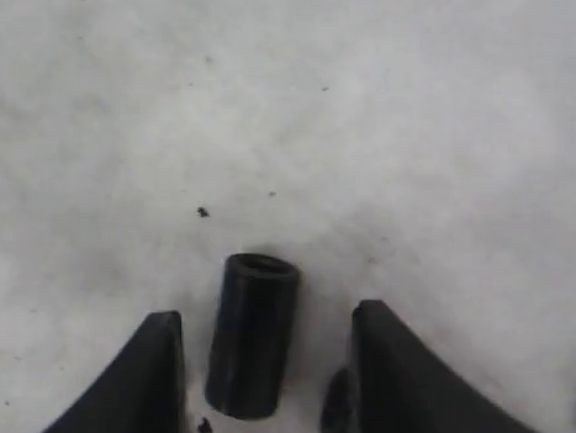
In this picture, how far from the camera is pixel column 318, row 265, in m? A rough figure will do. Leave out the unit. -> 0.15
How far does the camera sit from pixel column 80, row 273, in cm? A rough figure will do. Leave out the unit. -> 15
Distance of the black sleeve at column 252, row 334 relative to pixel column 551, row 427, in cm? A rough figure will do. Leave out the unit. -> 8
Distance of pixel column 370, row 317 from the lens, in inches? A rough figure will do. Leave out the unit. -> 4
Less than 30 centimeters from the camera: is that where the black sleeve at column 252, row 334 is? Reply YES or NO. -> YES
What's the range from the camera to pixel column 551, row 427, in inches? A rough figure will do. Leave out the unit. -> 6
